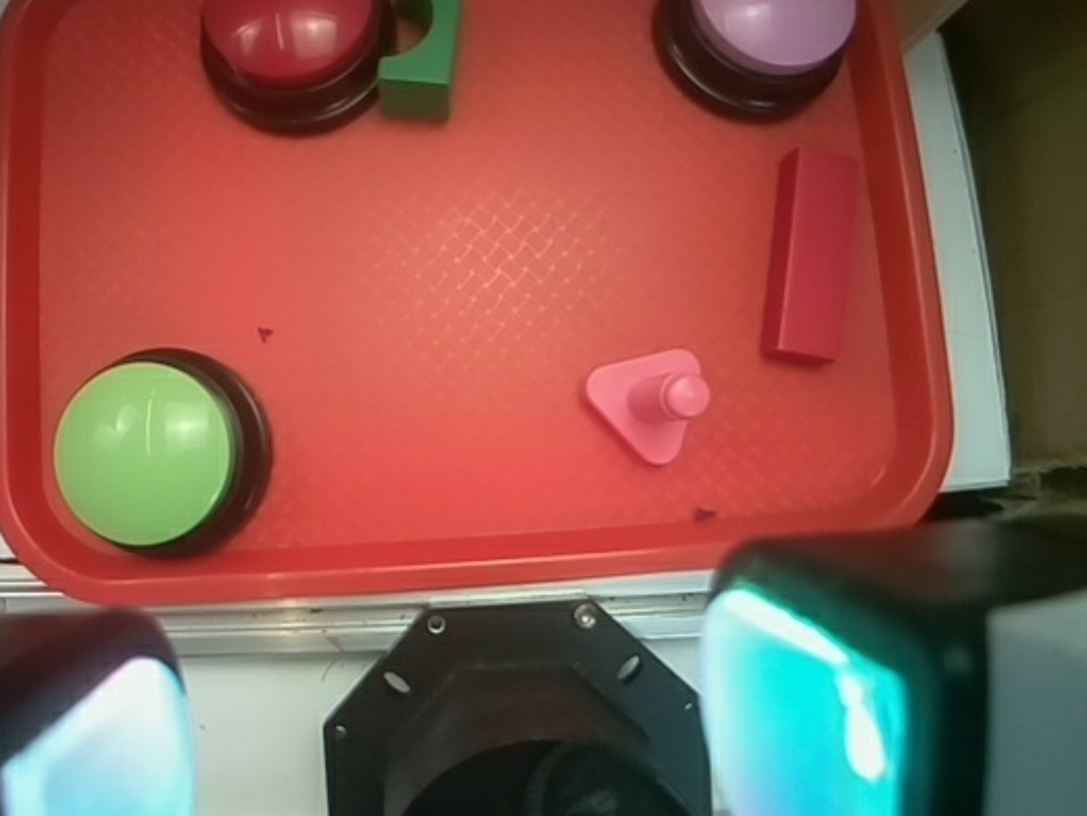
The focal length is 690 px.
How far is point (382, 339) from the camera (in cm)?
29.8
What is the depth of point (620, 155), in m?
0.304
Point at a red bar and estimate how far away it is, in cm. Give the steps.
Pixel: (814, 253)
Endpoints: (770, 252), (853, 261)
Span in the image = √((853 − 770)² + (261 − 252)²) = 83 px
Actual span ≈ 3.5 cm
Depth = focal length × actual span ÷ span in the image = 690 × 3.5 ÷ 83 = 29.1 cm
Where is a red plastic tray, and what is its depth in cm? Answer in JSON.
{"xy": [445, 293], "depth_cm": 29.9}
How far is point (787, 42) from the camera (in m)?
0.275
